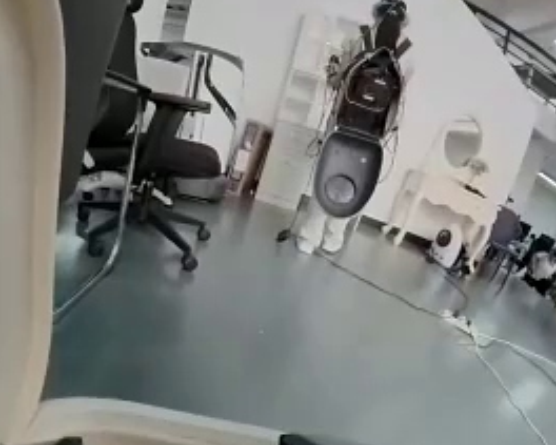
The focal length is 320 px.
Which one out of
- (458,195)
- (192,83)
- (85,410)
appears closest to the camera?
(85,410)

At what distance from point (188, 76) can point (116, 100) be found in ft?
3.175

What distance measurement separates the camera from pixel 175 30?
15.852ft

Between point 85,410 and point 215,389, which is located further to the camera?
point 215,389

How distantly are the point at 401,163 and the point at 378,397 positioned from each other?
3048mm

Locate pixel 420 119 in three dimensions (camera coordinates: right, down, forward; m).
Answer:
(1.520, -1.104, 3.439)

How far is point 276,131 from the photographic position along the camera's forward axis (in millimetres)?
2981

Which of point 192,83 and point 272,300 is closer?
point 272,300

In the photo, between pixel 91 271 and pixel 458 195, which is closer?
pixel 91 271

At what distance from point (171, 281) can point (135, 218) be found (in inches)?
14.98

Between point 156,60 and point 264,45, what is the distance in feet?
5.143

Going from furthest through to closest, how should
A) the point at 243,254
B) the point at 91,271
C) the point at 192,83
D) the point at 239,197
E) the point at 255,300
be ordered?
the point at 239,197 > the point at 192,83 > the point at 243,254 > the point at 255,300 > the point at 91,271

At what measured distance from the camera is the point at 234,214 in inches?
91.03

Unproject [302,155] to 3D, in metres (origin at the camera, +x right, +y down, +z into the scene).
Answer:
(0.229, -0.619, 3.029)

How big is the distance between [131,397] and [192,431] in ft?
1.778

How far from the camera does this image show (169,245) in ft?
4.686

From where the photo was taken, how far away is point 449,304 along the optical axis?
210.9 cm

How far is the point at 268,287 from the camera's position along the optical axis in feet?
4.496

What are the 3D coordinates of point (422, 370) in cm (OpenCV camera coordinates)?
(59.6, 55.1, 118.0)

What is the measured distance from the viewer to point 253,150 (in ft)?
9.675

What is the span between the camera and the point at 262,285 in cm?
137.2

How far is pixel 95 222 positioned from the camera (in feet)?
4.490

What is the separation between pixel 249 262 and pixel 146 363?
89.5cm
